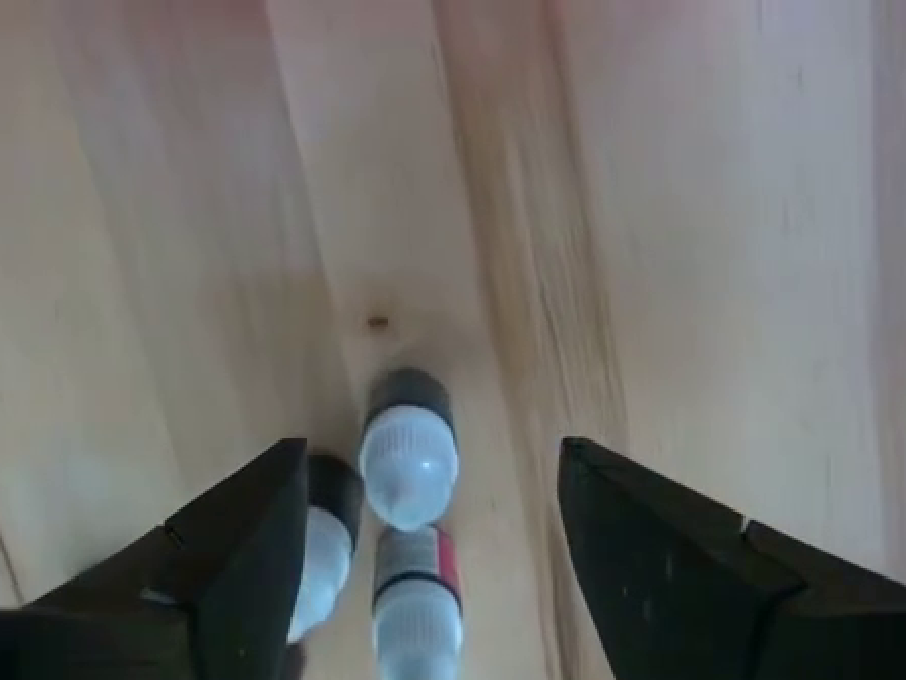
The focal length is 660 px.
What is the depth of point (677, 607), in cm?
7.5
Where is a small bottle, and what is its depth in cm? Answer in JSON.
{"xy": [417, 579], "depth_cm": 13.2}
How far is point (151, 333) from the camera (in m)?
0.147
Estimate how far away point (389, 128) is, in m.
0.133
